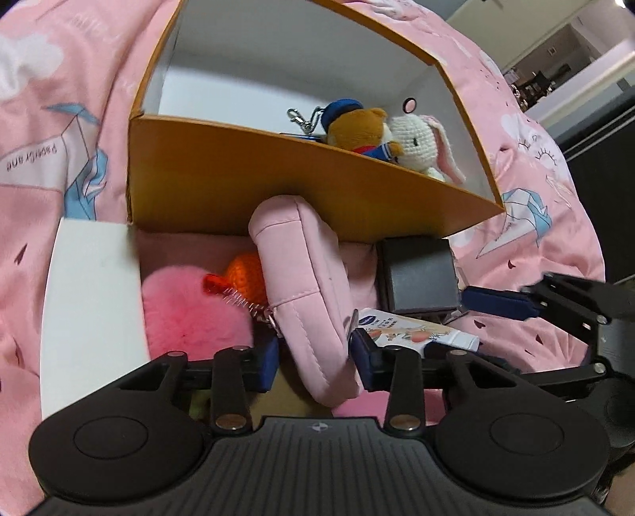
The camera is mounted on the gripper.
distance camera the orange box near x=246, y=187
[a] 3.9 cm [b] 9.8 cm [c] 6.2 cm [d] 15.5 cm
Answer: d
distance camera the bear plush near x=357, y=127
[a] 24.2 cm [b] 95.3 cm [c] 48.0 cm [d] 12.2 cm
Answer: a
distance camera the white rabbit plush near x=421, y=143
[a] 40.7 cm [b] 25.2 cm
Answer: b
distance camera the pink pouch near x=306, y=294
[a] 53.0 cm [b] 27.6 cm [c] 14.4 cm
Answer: c
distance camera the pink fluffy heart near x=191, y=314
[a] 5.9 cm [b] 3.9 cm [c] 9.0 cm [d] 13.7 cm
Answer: d
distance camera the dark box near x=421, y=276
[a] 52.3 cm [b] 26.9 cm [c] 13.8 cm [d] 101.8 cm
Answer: b
